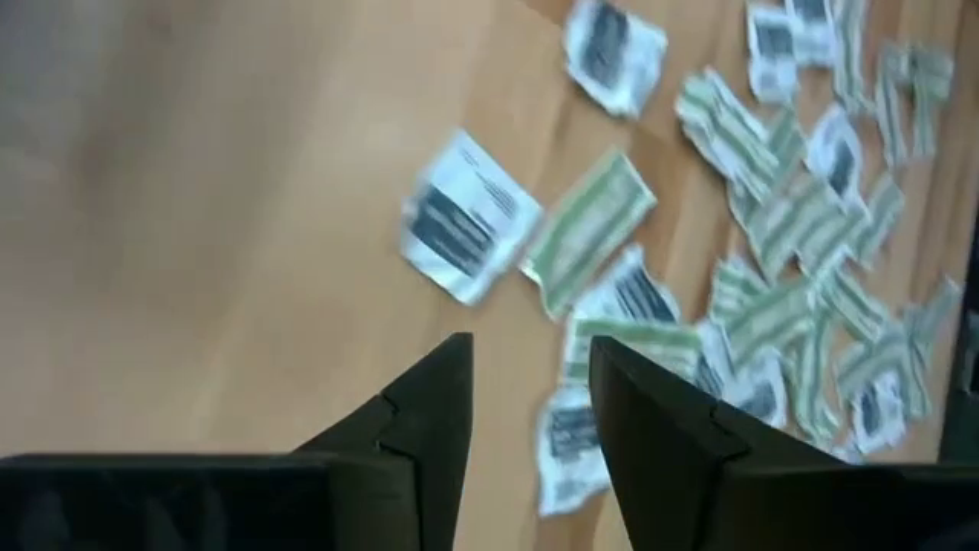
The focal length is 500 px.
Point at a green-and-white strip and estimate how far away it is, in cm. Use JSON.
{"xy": [609, 199], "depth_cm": 24.1}
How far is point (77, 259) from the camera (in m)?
0.144
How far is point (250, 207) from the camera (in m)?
0.166
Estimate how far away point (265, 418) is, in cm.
16.9
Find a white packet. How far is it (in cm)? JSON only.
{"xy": [470, 208], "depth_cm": 20.5}
